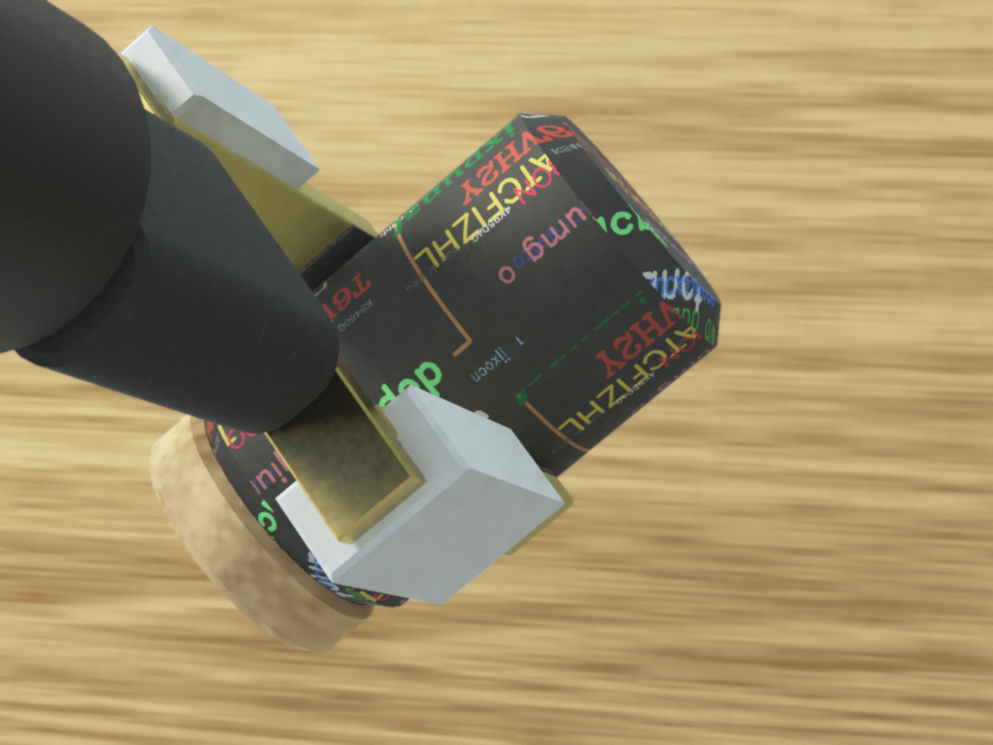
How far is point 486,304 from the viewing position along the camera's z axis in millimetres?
406

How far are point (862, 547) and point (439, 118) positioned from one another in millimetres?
220

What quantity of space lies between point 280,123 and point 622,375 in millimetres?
81

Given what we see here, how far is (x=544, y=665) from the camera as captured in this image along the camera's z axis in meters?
0.818

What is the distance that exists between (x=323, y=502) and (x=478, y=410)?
7.8cm

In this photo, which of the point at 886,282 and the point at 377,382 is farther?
the point at 886,282

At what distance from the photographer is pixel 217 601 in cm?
83.6

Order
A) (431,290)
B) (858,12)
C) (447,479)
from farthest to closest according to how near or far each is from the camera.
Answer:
1. (858,12)
2. (431,290)
3. (447,479)

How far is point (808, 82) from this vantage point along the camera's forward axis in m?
0.755

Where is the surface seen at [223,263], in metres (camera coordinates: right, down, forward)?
(-0.039, -0.016, 0.307)

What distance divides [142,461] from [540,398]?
1.457ft

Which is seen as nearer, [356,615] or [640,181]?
[356,615]

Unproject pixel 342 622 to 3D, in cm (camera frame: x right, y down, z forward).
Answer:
(-3.1, 5.1, 43.4)

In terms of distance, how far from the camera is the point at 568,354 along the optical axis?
16.04 inches

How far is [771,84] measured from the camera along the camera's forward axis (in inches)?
29.81

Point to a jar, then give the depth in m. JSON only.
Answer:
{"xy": [475, 324], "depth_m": 0.407}

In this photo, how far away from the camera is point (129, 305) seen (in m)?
0.282

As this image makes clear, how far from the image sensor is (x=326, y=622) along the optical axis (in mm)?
430
